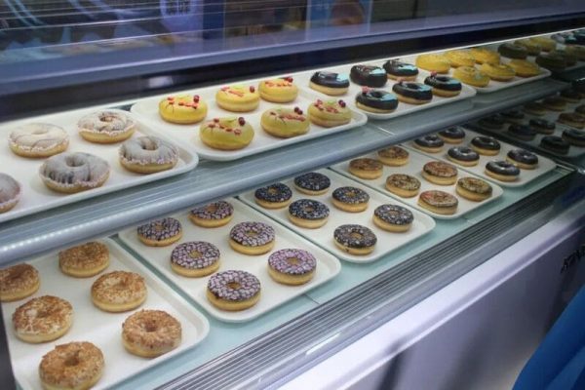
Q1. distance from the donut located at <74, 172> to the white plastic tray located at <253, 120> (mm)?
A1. The distance is about 440 millimetres.

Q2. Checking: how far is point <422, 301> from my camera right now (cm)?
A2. Maybe 161.1 centimetres.

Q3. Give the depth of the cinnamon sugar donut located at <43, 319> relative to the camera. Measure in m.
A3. That's 1.386 metres.

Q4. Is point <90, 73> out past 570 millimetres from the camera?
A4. yep

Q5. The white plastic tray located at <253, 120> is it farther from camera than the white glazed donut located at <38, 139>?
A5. yep

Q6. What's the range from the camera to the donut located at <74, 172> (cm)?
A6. Its depth is about 128.1 centimetres.

